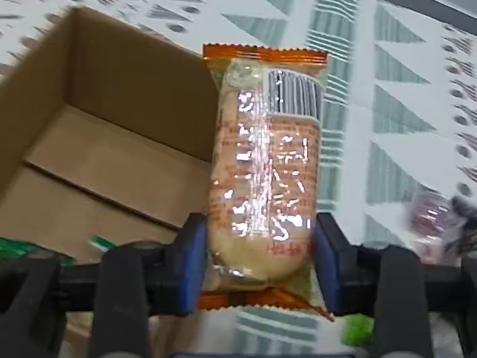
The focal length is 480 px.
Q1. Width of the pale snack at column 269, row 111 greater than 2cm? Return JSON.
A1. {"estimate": true}

